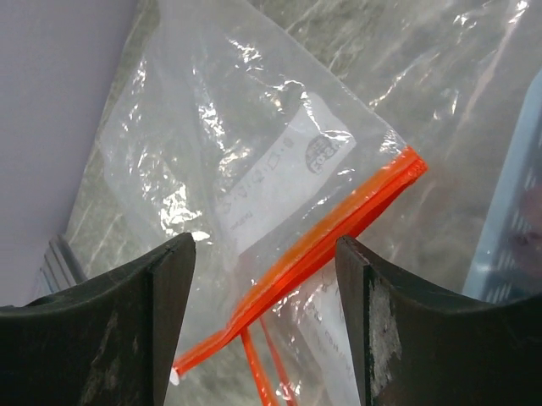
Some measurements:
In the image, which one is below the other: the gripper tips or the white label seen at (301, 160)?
The gripper tips
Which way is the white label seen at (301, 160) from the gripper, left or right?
Right
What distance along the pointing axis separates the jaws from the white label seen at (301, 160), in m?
0.11 metres
